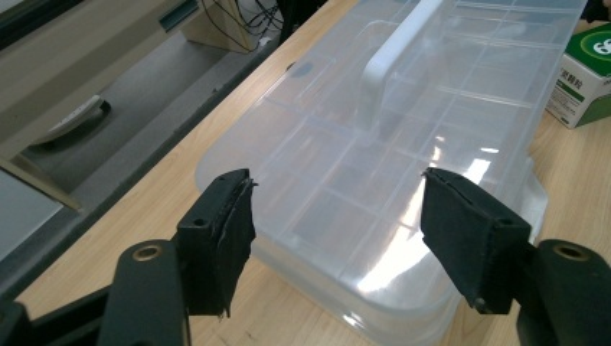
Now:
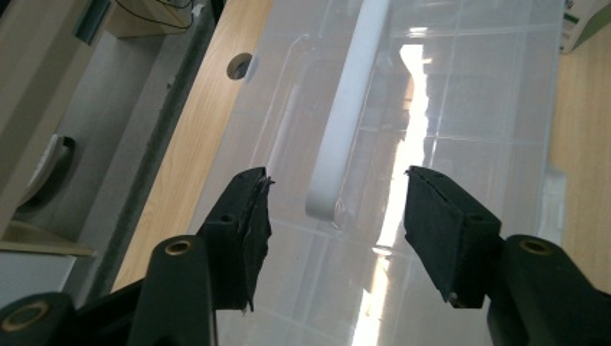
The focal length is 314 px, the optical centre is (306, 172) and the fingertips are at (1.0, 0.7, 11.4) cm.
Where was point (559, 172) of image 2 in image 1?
[544, 194]
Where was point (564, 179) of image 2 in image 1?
[545, 201]
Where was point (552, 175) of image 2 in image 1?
[537, 195]
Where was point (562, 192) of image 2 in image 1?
[542, 211]
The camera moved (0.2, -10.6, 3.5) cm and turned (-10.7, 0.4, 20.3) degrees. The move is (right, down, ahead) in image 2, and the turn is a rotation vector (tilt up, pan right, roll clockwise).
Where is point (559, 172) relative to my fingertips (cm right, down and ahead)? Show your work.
In image 1: (544, 194)
Lens distortion: small
Without the rotation = (544, 194) rotated by (10.7, -0.4, -20.3) degrees = (530, 50)
Shift in y = 50 - 172 = -122 px
Pixels from centre = 50 - 172 = -122 px
Depth = (focal length * move down - pixels from centre * move ahead) / shift = (314 * (-10.6) - (-122) * 3.5) / (-122) = (-3328.4 - (-427)) / (-122) = -2901.4 / (-122) = 23.8 cm
Right of the camera ~ 19.5 cm
Down from the camera ~ 0.0 cm
Offset = (right, down, depth) - fingertips = (19.5, 0.0, 23.8) - (1.0, 0.7, 11.4) = (18.5, -0.7, 12.4) cm
Between the fingers? no
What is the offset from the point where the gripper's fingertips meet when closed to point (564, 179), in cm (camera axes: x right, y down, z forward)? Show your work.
In image 1: (545, 201)
Lens distortion: small
Without the rotation = (545, 201) rotated by (10.7, -0.4, -20.3) degrees = (532, 57)
Shift in y = 57 - 179 = -122 px
Pixels from centre = 57 - 172 = -115 px
Depth = (focal length * move down - pixels from centre * move ahead) / shift = (314 * (-10.6) - (-115) * 3.5) / (-122) = (-3328.4 - (-402.5)) / (-122) = -2925.9 / (-122) = 24.0 cm
Right of the camera ~ 20.0 cm
Down from the camera ~ 0.5 cm
Offset = (right, down, depth) - fingertips = (20.0, 0.5, 24.0) - (1.0, 0.7, 11.4) = (19.0, -0.2, 12.6) cm
Between the fingers? no
